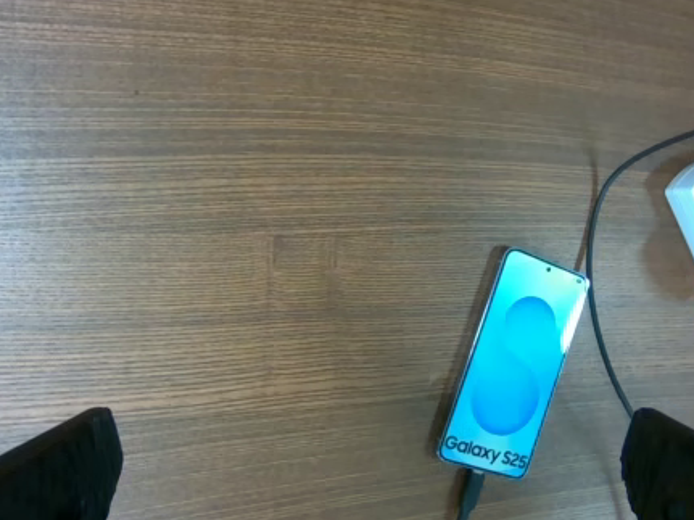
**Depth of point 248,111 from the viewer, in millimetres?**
I'd say 300 millimetres.

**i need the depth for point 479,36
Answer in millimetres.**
Close to 334 millimetres.

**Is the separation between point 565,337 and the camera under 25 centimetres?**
No.

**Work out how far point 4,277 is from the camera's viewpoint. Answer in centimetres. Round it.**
Close to 27 centimetres.

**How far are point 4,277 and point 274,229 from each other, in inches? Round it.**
Approximately 5 inches.

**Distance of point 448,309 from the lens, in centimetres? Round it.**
Point 448,309 sits about 34 centimetres away.

